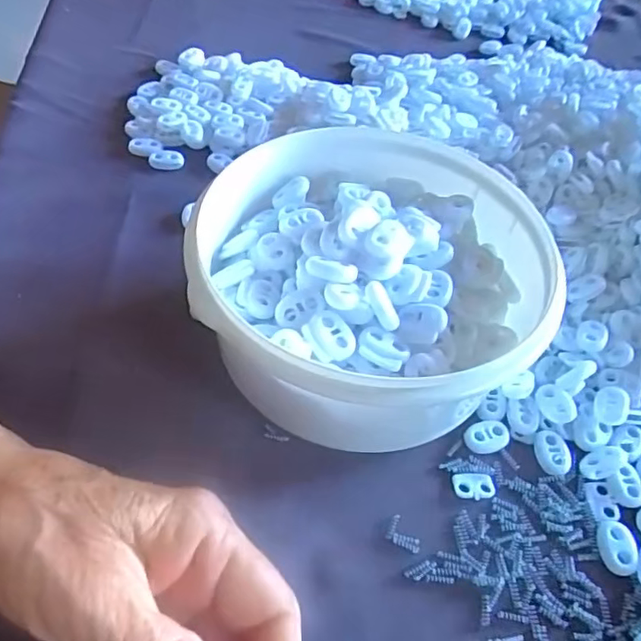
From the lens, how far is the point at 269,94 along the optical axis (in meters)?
0.419

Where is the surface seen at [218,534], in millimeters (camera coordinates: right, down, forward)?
(-33, 68, 182)

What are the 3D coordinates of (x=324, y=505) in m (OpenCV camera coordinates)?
(0.002, 0.081, 0.249)

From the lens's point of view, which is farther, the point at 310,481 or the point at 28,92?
the point at 28,92

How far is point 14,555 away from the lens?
0.157 m

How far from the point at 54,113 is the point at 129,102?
0.053 m

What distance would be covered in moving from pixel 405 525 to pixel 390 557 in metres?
0.015

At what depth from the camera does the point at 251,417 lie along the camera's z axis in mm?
273

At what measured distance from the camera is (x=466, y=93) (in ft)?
1.402

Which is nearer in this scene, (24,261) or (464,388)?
(464,388)

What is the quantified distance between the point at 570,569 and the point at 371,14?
0.508m

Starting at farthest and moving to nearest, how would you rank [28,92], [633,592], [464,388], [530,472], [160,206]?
[28,92], [160,206], [530,472], [633,592], [464,388]

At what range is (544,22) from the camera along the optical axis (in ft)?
1.787

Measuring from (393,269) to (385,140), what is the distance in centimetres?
9.0

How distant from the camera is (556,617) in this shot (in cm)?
23.0

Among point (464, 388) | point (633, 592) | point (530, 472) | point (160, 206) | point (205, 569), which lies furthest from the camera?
point (160, 206)

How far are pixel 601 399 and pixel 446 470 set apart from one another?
0.090 m

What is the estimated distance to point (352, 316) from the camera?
0.238 m

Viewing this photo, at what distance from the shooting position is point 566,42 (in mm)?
537

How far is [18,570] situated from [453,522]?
0.171 metres

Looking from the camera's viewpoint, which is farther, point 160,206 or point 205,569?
point 160,206

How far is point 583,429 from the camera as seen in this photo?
27.9 centimetres

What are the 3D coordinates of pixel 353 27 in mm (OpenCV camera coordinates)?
(30, -269, 524)
